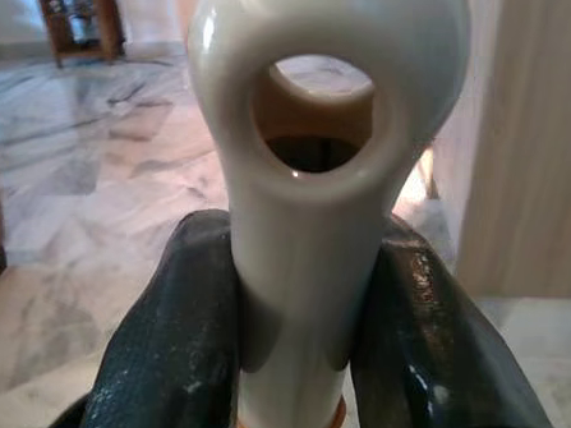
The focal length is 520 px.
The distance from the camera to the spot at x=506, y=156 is 36.7 inches.
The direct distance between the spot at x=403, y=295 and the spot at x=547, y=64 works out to 35.9 inches.
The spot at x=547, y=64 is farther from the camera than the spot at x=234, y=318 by 30.7 inches.
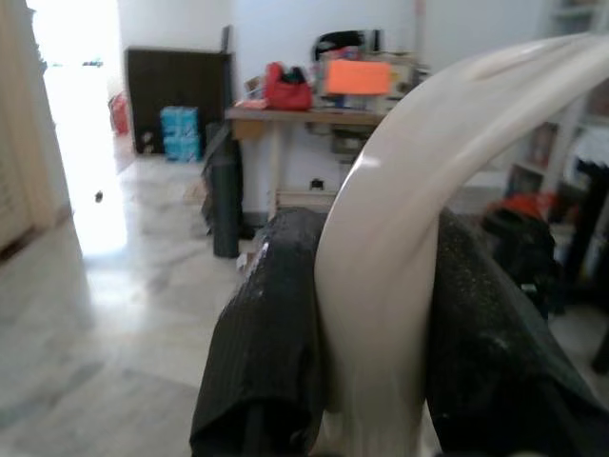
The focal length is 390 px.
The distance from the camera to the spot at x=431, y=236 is 2.3 inches.
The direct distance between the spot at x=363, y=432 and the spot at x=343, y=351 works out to 0.7 inches.
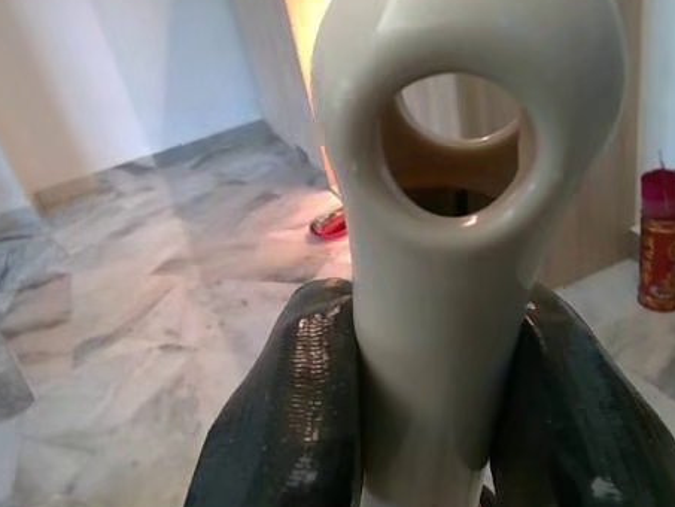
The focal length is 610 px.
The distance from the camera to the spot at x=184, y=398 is 51.7 inches.
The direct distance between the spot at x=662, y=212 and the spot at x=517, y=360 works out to 47.2 inches.
